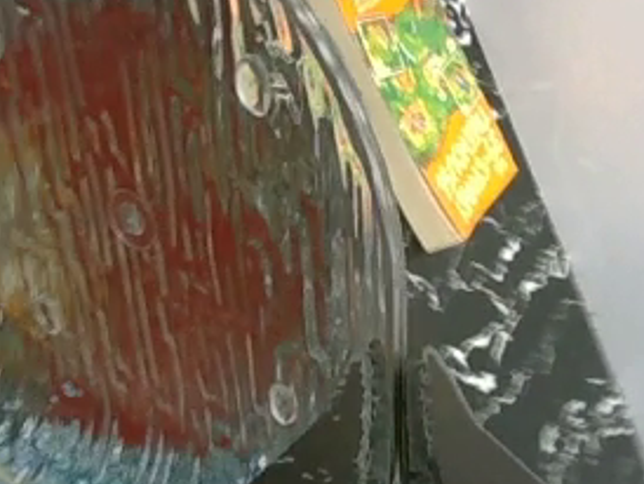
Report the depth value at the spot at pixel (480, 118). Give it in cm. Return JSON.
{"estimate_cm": 65.8}
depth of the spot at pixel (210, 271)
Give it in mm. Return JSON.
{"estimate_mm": 162}
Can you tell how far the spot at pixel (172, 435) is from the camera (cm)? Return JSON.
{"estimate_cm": 18.2}
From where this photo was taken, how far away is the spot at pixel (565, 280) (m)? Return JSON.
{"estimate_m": 0.751}
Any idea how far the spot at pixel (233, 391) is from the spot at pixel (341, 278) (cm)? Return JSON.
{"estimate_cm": 3.7}
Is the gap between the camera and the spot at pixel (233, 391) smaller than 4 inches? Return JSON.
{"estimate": false}
